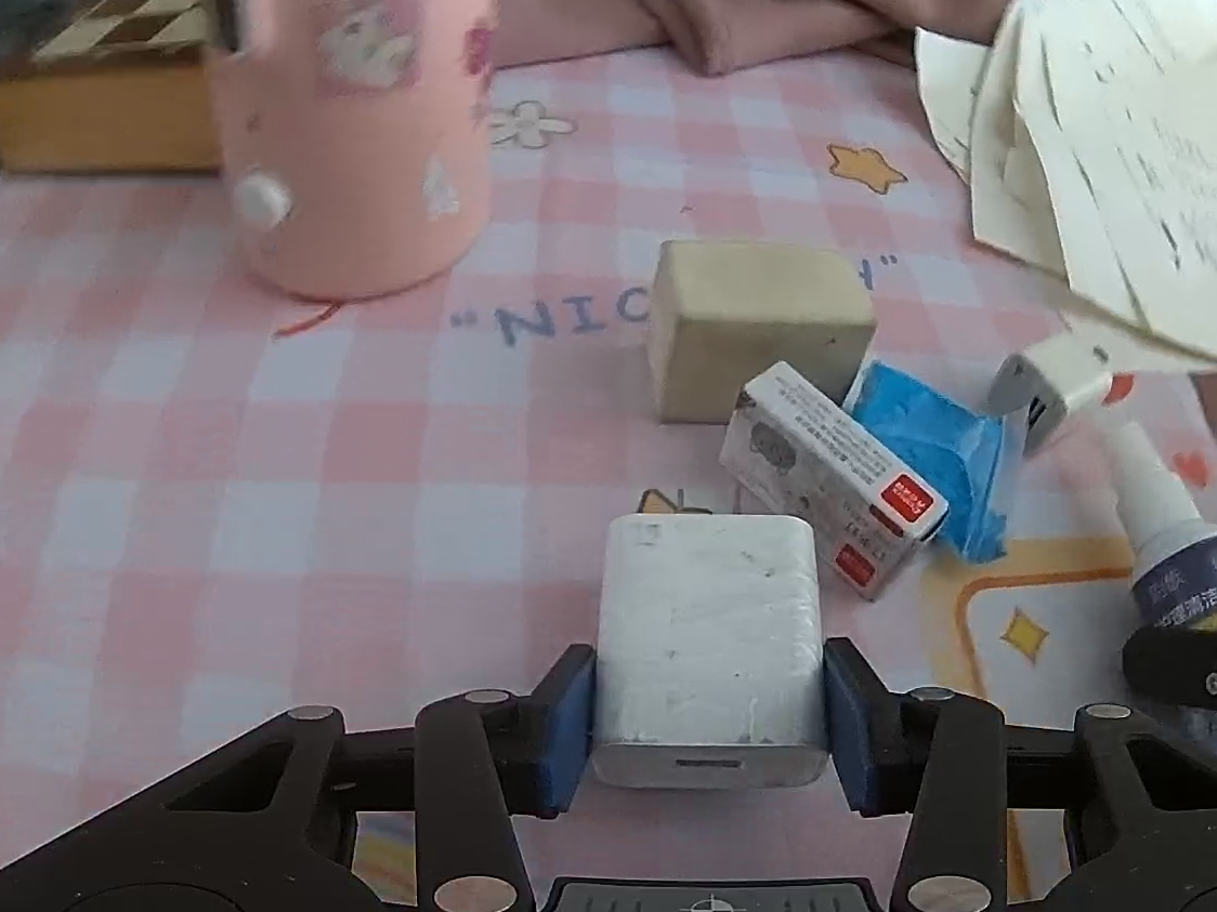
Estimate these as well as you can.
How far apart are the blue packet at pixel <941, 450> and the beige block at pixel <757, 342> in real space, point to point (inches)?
~2.1 inches
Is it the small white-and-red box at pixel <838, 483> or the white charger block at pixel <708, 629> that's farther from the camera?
The small white-and-red box is the farther one.
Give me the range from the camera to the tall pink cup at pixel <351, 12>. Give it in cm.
It's about 15.1 centimeters away.
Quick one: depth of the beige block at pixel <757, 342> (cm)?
The depth is 19.6 centimeters.
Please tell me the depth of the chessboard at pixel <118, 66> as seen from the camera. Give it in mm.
Maybe 204 millimeters.
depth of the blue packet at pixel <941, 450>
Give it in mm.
Somewhere near 201 millimeters.
